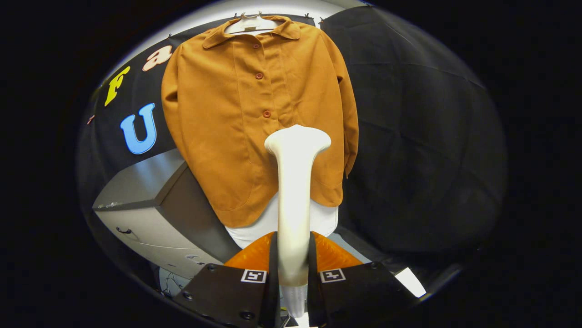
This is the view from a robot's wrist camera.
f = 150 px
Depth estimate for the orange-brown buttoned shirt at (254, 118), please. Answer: 266 millimeters
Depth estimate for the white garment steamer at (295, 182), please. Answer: 137 millimeters
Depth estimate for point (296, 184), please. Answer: 136 millimeters
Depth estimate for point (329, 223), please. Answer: 419 millimeters
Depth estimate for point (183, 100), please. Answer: 205 millimeters
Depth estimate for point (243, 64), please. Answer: 207 millimeters
